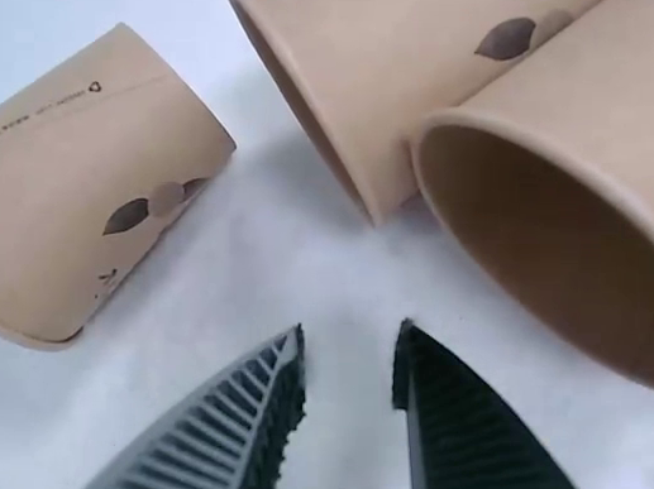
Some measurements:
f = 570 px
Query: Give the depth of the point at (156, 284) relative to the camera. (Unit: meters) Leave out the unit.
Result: 0.184
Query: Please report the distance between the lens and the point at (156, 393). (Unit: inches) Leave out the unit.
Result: 6.8
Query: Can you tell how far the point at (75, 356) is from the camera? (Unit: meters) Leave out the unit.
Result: 0.188
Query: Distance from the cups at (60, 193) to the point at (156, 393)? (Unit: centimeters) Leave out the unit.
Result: 6.6
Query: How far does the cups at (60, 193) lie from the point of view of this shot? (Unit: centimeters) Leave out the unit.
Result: 14.5
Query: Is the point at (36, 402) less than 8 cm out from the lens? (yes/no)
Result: no
